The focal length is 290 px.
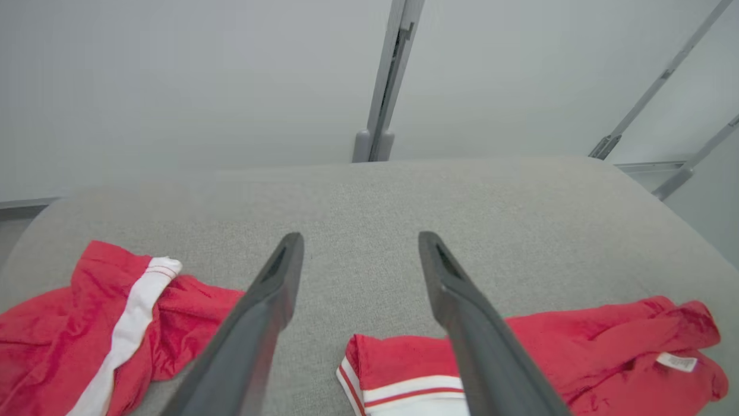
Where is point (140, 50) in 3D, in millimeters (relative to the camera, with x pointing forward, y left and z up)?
(513, 414, 286)

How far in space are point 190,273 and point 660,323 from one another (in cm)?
51.3

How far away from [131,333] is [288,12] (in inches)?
22.45

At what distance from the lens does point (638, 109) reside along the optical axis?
3.458 feet

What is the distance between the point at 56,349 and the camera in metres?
0.207

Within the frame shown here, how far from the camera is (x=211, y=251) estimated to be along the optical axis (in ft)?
1.011

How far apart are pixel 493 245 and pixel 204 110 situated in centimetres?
63.0

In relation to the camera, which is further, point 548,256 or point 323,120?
point 323,120

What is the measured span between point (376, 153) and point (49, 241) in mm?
690

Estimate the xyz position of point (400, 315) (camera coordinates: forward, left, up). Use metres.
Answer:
(0.290, -0.031, -0.109)

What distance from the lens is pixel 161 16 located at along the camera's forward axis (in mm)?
490

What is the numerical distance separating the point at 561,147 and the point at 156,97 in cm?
125.5

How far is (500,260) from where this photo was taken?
367mm

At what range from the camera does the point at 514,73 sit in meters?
0.788

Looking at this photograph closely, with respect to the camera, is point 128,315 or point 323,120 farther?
point 323,120

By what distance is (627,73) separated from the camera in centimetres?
90.9

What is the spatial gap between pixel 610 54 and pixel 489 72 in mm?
409

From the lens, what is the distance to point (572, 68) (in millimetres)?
832

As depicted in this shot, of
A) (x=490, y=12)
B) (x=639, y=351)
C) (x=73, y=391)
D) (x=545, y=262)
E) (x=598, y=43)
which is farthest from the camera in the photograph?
(x=598, y=43)

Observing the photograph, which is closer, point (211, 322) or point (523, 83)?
point (211, 322)

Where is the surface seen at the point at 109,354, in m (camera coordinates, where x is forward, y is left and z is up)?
(0.205, 0.198, -0.111)

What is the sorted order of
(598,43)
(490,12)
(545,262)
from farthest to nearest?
(598,43)
(490,12)
(545,262)

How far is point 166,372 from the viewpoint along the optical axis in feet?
0.701
